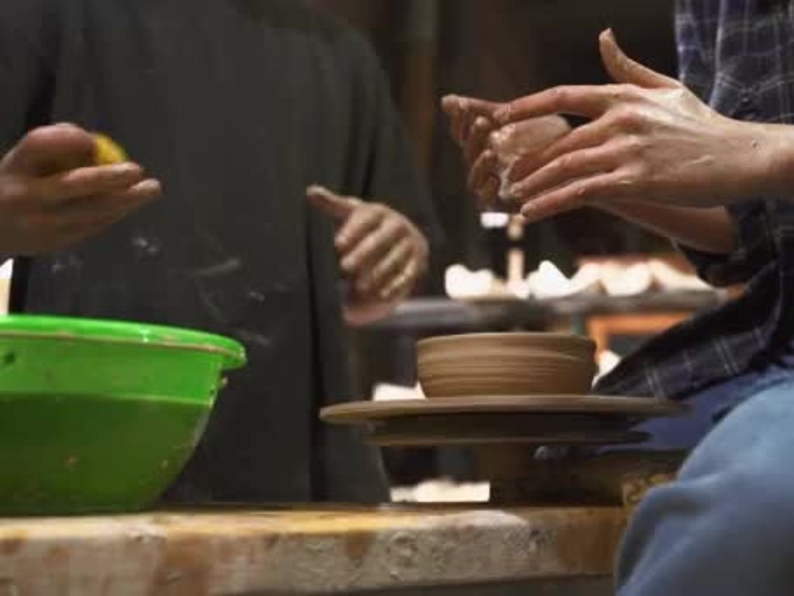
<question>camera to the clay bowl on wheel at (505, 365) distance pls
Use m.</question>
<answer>1.503 m</answer>
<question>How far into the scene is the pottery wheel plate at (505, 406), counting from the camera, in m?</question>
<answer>1.408 m</answer>
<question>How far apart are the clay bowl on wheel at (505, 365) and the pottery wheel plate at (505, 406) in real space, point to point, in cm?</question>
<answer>9.9 cm</answer>
